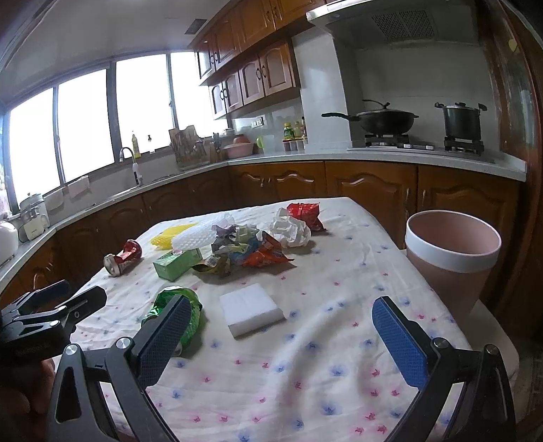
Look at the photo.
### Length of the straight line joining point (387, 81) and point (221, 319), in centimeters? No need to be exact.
150 cm

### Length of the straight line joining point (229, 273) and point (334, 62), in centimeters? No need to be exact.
132 cm

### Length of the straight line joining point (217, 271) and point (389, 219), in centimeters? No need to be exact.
80 cm

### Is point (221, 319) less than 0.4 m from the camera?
yes

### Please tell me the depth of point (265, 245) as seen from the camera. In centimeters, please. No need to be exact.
33 cm

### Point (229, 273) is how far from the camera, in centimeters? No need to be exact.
34 cm

